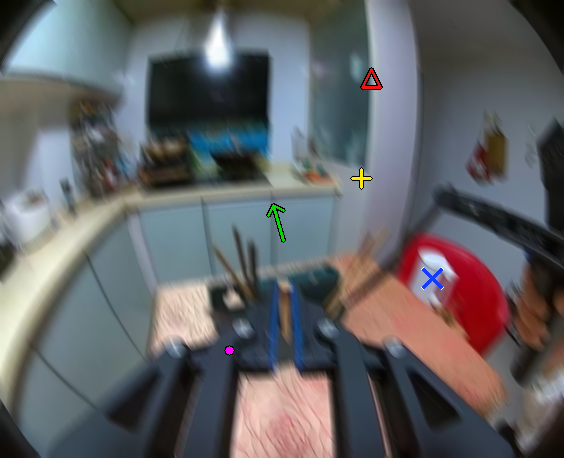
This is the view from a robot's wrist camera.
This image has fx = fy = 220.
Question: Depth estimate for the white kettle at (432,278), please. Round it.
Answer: 70 cm

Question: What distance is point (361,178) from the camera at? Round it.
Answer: 101 cm

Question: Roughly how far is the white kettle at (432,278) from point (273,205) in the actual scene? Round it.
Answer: 86 cm

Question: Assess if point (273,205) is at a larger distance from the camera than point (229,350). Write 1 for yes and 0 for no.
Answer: 1

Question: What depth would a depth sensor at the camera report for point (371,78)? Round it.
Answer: 76 cm

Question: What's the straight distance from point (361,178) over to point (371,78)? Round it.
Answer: 51 cm

